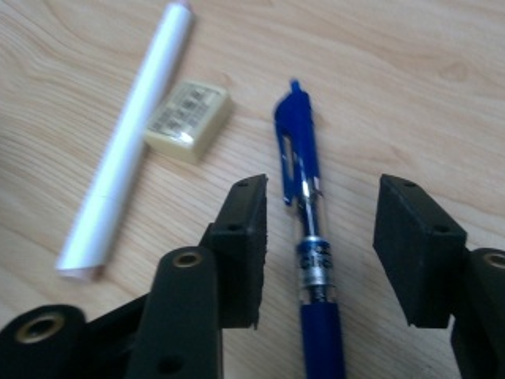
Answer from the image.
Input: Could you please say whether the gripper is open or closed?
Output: It is open
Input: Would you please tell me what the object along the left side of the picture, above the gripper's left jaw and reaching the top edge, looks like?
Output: A long, thin white stick or tube
Input: How far into the scene is the blue pen at [308, 229], counting from the camera? [cm] Answer in JSON.
Output: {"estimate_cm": 11}
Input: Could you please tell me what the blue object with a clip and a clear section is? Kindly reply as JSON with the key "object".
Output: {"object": "pen"}
Input: narrower than 1 centimeter, the small pale eraser at [188, 120]? Answer in JSON.
Output: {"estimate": false}
